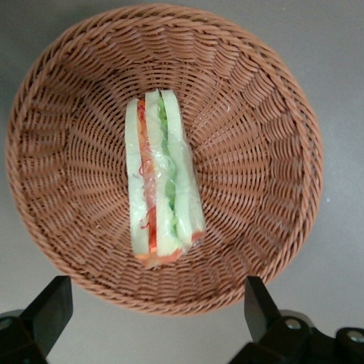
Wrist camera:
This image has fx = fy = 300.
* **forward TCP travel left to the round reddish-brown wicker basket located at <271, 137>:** 12.9 cm.
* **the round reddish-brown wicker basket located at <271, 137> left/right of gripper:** Right.
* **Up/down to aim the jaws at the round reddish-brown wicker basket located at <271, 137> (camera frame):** Up.
